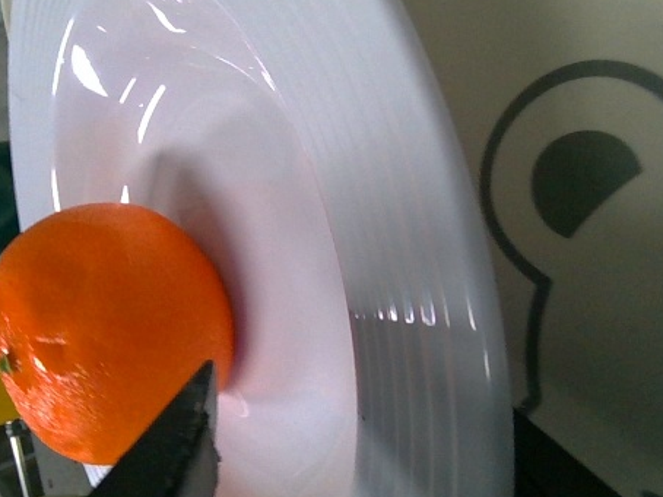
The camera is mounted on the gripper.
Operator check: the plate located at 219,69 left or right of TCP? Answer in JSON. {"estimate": "left"}
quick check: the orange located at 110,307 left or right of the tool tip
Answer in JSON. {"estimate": "left"}
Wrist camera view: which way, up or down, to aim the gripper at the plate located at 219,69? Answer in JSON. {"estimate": "up"}
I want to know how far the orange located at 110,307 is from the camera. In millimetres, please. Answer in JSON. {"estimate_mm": 146}
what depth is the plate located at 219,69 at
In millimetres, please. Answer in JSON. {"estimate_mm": 142}
